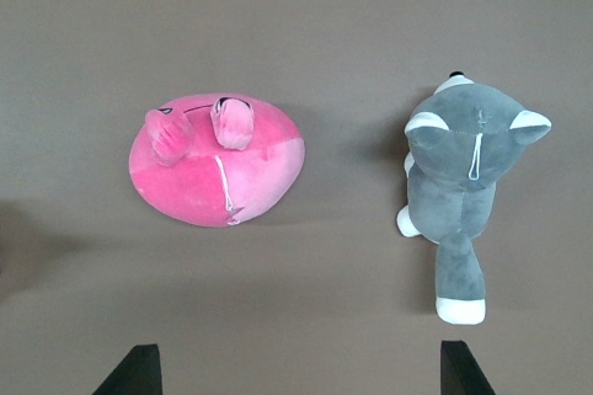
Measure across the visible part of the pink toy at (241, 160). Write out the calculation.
Actual size ≈ 18.4 cm
Opposite edges: (129, 160), (303, 160)
Size in pixels = 303 - 129 = 174 px
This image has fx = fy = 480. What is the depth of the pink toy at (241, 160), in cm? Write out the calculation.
Depth = focal length * actual size / size in pixels = 480 * 18.4 / 174 = 50.8 cm
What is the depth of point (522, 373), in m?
0.62
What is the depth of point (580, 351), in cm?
61.8
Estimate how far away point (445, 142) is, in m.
0.46
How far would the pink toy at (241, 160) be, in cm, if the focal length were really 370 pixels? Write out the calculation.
Depth = focal length * actual size / size in pixels = 370 * 18.4 / 174 = 39.1 cm
